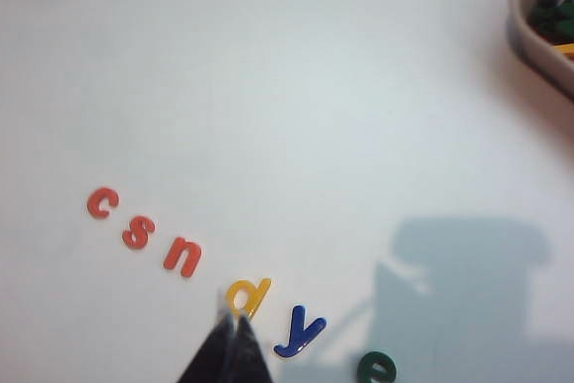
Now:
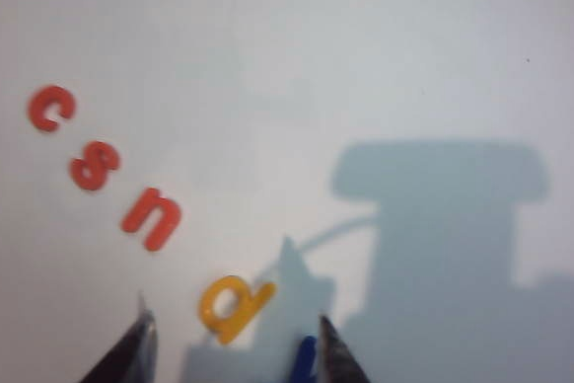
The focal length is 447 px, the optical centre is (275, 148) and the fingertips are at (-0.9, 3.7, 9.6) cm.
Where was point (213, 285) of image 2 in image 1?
[230, 289]
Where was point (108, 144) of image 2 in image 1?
[146, 217]
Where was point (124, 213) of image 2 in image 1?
[163, 257]
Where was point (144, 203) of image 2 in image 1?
[176, 248]
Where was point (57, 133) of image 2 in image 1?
[108, 217]
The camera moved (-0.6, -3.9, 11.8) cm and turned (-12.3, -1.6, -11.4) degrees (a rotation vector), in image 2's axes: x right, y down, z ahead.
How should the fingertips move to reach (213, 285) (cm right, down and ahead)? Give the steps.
Match in image 1: (230, 289)
Lens distortion: small
Corrected for the turn = (230, 289) rotated by (12.3, 1.6, 11.4) degrees = (228, 179)
Parallax in y = 179 − 285 = -106 px
Pixels from centre = 179 − 148 = 31 px
Depth = (focal length × move down − pixels from centre × move ahead) / parallax = (447 × (-3.9) − 31 × 11.8) / (-106) = (-1743.3 − 365.8) / (-106) = -2109.1 / (-106) = 19.9 cm
Right of the camera = (x − centre x) × depth / focal length = (213 − 275) × 19.9 / 447 = -2.8 cm
Down from the camera = (y − centre y) × depth / focal length = (285 − 148) × 19.9 / 447 = 6.1 cm
From the fingertips = (right, down, depth) − fingertips = (-2.8, 6.1, 19.9) − (-0.9, 3.7, 9.6) = (-1.9, 2.4, 10.3) cm
Would the fingertips close on that exact spot? no
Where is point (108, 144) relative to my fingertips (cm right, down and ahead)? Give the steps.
Match in image 1: (146, 217)
Lens distortion: small
Corrected for the turn = (146, 217) rotated by (12.3, 1.6, 11.4) degrees = (158, 96)
Parallax in x = 158 − 108 = 50 px
Pixels from centre = 158 − 275 = -117 px
Depth = (focal length × move right − pixels from centre × move ahead) / parallax = (447 × (-0.6) − (-117) × 11.8) / 50 = (-268.2 − (-1380.6)) / 50 = 1112.4 / 50 = 22.2 cm
Right of the camera = (x − centre x) × depth / focal length = (108 − 275) × 22.2 / 447 = -8.3 cm
Down from the camera = (y − centre y) × depth / focal length = (144 − 148) × 22.2 / 447 = -0.2 cm
From the fingertips = (right, down, depth) − fingertips = (-8.3, -0.2, 22.2) − (-0.9, 3.7, 9.6) = (-7.4, -3.9, 12.6) cm
Would the fingertips close on that exact spot? no
